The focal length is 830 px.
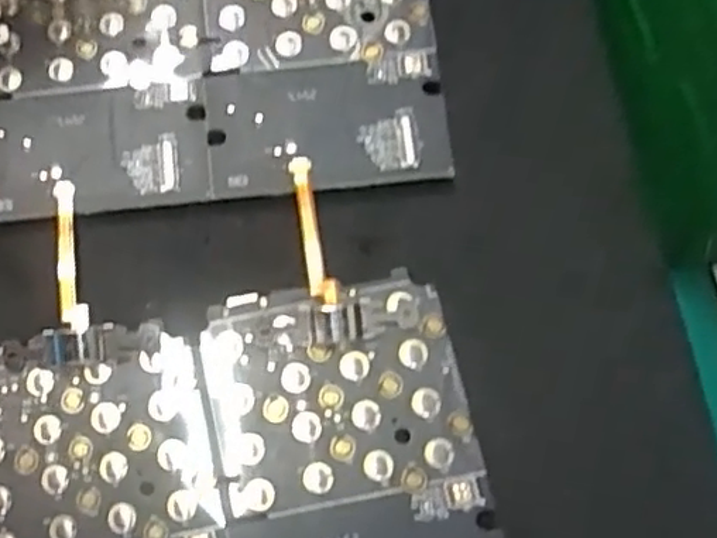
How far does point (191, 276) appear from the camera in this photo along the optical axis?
18.8cm

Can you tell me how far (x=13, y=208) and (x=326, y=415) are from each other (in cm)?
8.8

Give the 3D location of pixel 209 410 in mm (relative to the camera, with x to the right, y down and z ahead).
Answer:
(-32, 31, 176)

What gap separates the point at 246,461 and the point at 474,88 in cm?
11.0

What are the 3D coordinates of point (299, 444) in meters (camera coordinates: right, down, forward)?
(-0.012, 0.038, 0.175)

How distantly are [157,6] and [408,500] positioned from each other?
5.25 inches

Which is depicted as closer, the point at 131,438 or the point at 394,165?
the point at 131,438

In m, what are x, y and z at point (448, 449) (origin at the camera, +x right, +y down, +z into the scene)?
(0.019, 0.038, 0.177)

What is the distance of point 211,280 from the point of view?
0.188m

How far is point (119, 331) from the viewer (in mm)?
177

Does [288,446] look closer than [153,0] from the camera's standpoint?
Yes

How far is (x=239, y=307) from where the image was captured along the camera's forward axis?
184 mm

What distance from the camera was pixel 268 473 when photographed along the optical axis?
0.565 feet

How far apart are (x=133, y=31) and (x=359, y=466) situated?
0.119m

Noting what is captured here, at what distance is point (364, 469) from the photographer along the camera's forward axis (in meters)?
0.175

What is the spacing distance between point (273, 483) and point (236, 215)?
0.063 m

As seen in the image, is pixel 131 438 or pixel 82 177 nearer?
pixel 131 438

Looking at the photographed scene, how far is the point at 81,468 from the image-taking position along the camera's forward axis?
170 mm

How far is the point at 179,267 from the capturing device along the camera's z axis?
18.8cm

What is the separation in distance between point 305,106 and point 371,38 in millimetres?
24

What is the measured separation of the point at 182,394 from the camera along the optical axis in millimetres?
177
